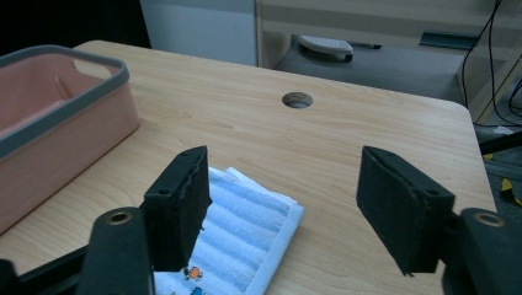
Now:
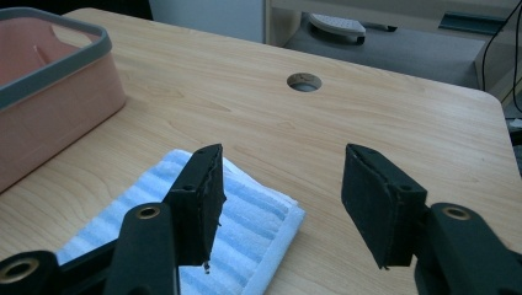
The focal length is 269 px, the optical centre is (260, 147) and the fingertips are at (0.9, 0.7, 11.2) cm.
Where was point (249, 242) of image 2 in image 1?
[258, 235]
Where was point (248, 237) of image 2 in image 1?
[257, 232]
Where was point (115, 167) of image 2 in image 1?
[135, 180]
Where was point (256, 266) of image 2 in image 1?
[266, 253]
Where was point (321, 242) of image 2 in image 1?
[319, 235]
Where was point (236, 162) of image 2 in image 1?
[243, 172]
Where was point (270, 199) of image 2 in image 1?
[273, 199]
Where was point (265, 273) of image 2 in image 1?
[273, 260]
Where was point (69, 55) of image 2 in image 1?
[96, 86]
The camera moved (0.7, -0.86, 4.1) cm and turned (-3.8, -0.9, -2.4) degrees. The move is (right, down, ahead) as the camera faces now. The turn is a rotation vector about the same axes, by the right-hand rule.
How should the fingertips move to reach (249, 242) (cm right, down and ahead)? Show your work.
Same point in image 1: (258, 235)
Lens distortion: small
Corrected for the turn = (258, 235) rotated by (3.8, 0.9, 2.4) degrees = (259, 216)
Shift in y = 216 − 242 = -26 px
Pixels from centre = 216 − 147 = 69 px
Depth = (focal length × move down − pixels from centre × move ahead) ÷ shift = (269 × (-0.86) − 69 × 4.1) ÷ (-26) = (-231.34 − 282.9) ÷ (-26) = -514.24 ÷ (-26) = 19.8 cm
Right of the camera = (x − centre x) × depth ÷ focal length = (249 − 260) × 19.8 ÷ 269 = -0.8 cm
Down from the camera = (y − centre y) × depth ÷ focal length = (242 − 147) × 19.8 ÷ 269 = 7.0 cm
From the fingertips = (right, down, depth) − fingertips = (-0.8, 7.0, 19.8) − (0.9, 0.7, 11.2) = (-1.7, 6.3, 8.6) cm
Between the fingers? no
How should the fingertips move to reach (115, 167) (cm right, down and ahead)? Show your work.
Same point in image 1: (135, 180)
Lens distortion: small
Corrected for the turn = (135, 180) rotated by (3.8, 0.9, 2.4) degrees = (140, 157)
Shift in x = 140 − 115 = 25 px
Pixels from centre = 140 − 260 = -120 px
Depth = (focal length × move right − pixels from centre × move ahead) ÷ shift = (269 × 0.7 − (-120) × 4.1) ÷ 25 = (188.3 − (-492)) ÷ 25 = 680.3 ÷ 25 = 27.2 cm
Right of the camera ≈ -14.8 cm
Down from the camera ≈ 2.1 cm
From the fingertips = (right, down, depth) − fingertips = (-14.8, 2.1, 27.2) − (0.9, 0.7, 11.2) = (-15.7, 1.4, 16.0) cm
Between the fingers? no
